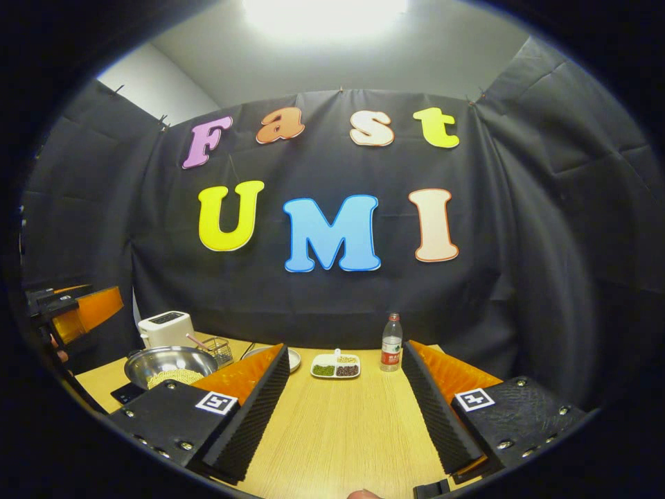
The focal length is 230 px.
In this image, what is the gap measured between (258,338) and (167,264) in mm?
594

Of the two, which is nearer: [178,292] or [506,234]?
[506,234]

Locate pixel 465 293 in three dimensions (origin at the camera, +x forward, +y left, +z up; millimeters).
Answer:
(723, -505, -189)

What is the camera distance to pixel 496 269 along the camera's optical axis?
687 millimetres

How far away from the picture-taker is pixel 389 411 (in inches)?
15.34

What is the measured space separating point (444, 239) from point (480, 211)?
0.217 m

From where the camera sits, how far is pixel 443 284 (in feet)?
2.413

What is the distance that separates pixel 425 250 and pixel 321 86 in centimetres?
213.4

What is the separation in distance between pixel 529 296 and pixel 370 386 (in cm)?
64.1

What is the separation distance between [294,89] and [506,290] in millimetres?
2529

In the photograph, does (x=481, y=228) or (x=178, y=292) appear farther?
(x=178, y=292)

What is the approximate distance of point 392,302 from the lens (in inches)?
29.96

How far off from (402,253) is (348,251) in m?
0.195

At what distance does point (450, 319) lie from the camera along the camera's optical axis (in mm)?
728

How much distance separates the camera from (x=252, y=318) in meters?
0.827

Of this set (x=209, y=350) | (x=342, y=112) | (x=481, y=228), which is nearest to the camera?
(x=209, y=350)

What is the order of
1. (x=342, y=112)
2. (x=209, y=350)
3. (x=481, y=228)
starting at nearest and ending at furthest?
(x=209, y=350) < (x=481, y=228) < (x=342, y=112)

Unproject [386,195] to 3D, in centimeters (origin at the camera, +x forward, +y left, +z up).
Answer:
(78.4, -19.7, 22.7)

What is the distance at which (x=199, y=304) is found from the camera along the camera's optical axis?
0.852 metres

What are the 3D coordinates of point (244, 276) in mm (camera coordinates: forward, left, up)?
(838, 353, -123)

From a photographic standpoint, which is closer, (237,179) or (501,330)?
(501,330)

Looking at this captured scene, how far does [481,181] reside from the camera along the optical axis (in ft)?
2.386

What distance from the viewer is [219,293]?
2.784 feet
